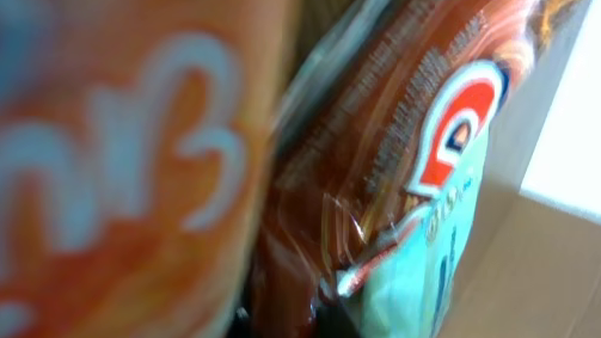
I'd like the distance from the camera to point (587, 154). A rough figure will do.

Maybe 62 centimetres.

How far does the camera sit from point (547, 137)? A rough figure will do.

Depth: 64 centimetres.

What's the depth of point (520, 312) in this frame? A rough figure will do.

70 centimetres.

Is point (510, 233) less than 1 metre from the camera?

yes

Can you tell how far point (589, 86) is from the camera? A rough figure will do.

That's 53 centimetres.

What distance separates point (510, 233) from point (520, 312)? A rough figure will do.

Looks like 15 centimetres.

